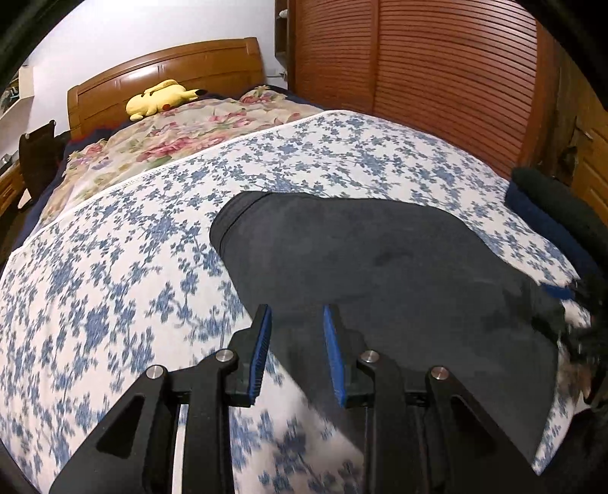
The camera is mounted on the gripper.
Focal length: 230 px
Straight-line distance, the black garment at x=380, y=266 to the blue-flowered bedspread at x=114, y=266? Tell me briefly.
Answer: Approximately 35.4 cm.
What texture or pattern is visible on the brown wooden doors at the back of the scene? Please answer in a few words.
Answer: Horizontal louvred slats
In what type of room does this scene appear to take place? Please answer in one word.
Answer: Bedroom
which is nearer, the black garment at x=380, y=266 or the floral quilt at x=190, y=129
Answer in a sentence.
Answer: The nearer one is the black garment.
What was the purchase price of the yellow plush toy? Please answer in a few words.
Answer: The photo cannot tell.
